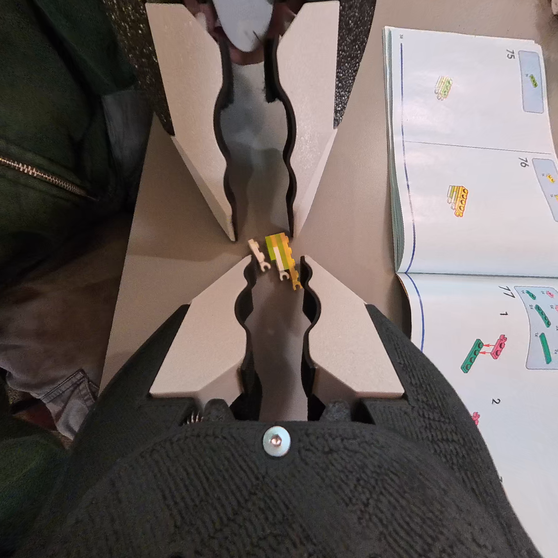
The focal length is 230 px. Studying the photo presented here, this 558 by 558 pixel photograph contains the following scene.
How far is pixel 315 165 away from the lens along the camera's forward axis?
4.69 inches

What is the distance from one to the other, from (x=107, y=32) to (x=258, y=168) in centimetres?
17.2

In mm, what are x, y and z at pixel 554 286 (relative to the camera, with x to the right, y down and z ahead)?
(185, 5, 157)

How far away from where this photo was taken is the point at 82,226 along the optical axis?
262 mm

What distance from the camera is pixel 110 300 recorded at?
0.254 m

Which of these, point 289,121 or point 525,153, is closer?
point 289,121

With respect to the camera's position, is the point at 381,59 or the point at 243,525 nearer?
the point at 243,525

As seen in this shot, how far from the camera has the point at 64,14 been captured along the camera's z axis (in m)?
0.162

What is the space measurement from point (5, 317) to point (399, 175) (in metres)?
0.370

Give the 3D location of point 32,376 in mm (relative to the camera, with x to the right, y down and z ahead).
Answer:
(-243, 96, 231)

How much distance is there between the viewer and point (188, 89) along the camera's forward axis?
0.098m

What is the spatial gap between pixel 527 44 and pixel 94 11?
338mm

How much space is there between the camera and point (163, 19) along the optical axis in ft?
0.280

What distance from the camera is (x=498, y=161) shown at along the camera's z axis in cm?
17.2

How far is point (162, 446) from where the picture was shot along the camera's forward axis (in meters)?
0.049

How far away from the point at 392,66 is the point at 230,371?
24.2 centimetres

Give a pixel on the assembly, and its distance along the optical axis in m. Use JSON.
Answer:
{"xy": [280, 252], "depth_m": 0.149}
